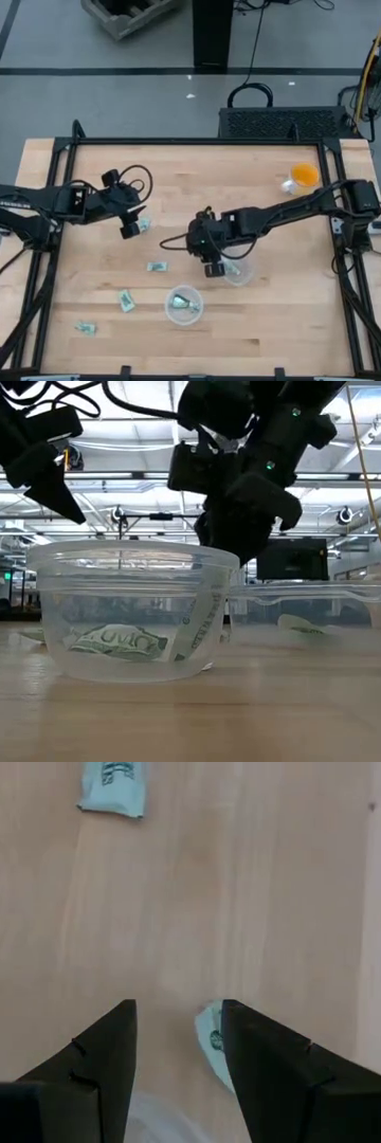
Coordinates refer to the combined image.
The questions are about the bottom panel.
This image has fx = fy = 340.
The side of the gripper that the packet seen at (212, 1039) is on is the right.
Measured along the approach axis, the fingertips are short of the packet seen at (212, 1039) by 3.2 centimetres.
